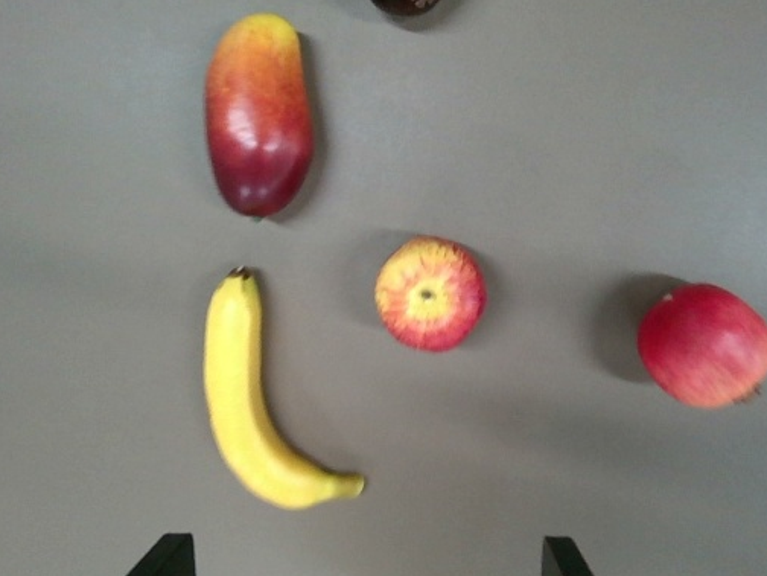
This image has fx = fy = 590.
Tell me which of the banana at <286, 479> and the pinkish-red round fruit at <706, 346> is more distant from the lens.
My answer is the banana.
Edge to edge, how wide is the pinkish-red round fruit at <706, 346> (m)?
0.076 m wide.
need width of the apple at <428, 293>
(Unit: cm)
I'd estimate 7.0 cm.
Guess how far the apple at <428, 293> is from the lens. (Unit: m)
Depth: 0.361 m.
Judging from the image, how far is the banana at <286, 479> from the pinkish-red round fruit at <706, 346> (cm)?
My estimate is 29.9 cm.
